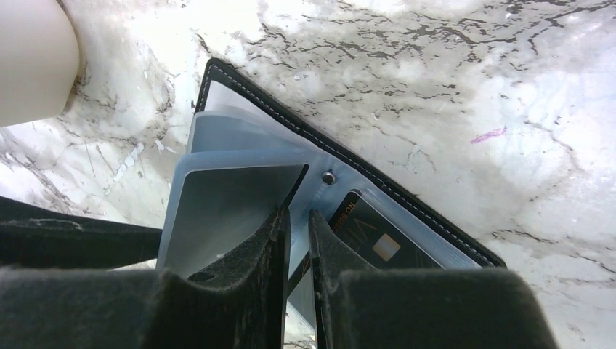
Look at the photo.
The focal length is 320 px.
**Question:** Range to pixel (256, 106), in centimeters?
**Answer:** It's roughly 14.4 cm from the lens.

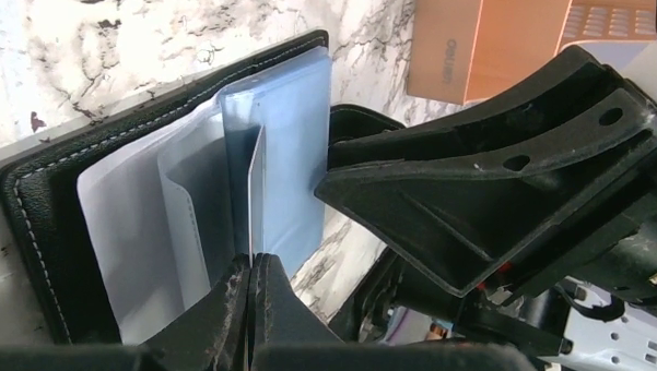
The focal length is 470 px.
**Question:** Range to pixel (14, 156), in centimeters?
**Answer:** It's roughly 10.0 cm from the lens.

